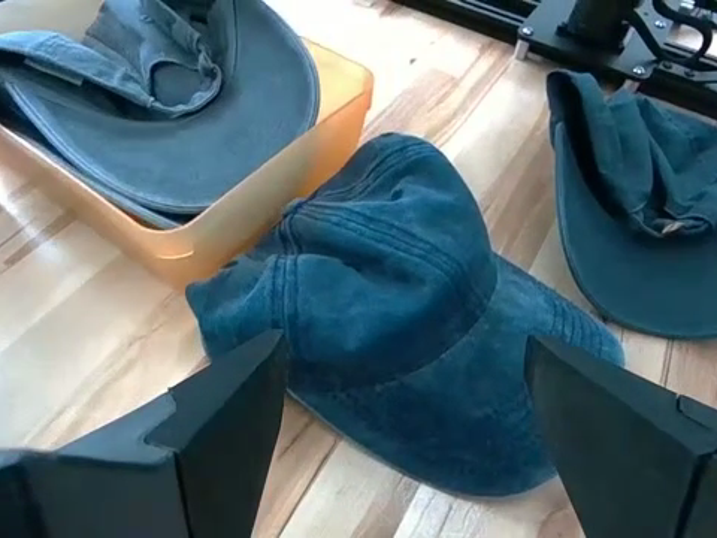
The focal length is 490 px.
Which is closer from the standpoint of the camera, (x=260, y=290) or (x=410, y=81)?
(x=260, y=290)

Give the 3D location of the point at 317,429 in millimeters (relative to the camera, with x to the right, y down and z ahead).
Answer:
(-22, 85, 255)

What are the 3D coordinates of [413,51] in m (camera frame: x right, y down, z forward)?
(0.056, -0.221, 0.491)

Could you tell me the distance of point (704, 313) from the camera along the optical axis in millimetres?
290

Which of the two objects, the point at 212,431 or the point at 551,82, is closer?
the point at 212,431

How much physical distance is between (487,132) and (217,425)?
0.402m

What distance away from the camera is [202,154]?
318 mm

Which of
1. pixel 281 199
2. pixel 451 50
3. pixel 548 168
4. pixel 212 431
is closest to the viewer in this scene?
pixel 212 431

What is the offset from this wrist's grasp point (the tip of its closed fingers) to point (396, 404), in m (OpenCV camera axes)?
(0.006, 0.046, 0.125)

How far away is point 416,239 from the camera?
237 mm

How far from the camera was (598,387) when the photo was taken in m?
0.078

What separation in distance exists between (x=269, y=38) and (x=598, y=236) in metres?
0.255

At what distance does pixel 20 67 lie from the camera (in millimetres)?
284

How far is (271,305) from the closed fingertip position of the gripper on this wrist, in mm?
132

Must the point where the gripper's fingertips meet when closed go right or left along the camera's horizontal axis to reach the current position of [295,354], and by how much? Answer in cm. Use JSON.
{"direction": "left", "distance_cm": 4.3}

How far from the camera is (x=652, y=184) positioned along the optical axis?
13.26 inches

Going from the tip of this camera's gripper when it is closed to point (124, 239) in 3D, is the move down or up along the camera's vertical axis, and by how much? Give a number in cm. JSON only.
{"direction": "up", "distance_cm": 3.7}

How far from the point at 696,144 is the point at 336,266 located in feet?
1.021

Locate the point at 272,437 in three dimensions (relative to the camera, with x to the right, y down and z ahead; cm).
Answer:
(-1.7, 3.3, 9.6)

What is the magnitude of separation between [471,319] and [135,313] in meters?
0.196

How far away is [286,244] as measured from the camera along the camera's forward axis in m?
0.289

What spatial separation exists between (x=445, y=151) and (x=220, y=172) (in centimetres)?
18.6

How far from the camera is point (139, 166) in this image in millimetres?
294

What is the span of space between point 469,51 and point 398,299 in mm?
375

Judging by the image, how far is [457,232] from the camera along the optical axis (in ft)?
0.795

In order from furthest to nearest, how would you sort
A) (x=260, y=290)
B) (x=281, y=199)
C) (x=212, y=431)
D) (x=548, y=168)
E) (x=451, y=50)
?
(x=451, y=50), (x=548, y=168), (x=281, y=199), (x=260, y=290), (x=212, y=431)
